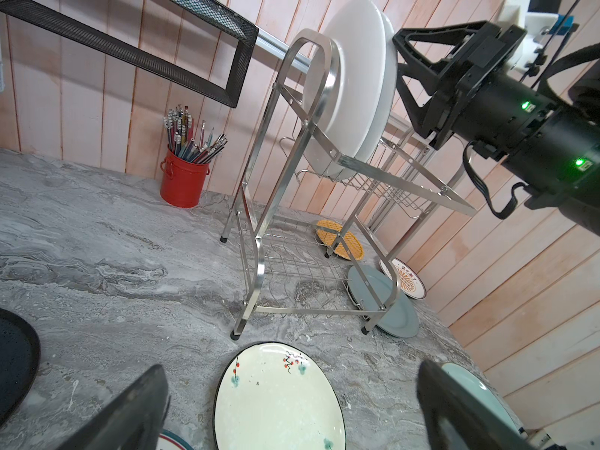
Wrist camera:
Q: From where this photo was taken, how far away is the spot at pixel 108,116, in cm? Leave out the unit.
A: 54.5
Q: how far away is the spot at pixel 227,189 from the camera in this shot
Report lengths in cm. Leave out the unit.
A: 76.1
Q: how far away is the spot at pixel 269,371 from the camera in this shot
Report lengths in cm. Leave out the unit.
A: 39.5
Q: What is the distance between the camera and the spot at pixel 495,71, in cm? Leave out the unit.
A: 23.8
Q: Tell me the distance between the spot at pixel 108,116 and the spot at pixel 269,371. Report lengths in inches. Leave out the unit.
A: 23.4
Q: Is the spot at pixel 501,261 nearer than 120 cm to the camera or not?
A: Yes
